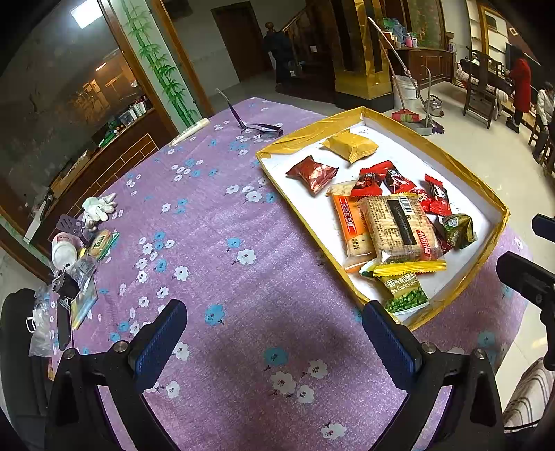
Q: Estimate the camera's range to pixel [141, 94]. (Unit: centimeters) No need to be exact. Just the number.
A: 82
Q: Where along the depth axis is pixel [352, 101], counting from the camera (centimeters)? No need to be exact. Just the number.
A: 174
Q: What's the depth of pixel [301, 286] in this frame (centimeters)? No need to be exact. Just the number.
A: 22
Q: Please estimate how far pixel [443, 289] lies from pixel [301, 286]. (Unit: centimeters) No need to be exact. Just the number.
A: 16
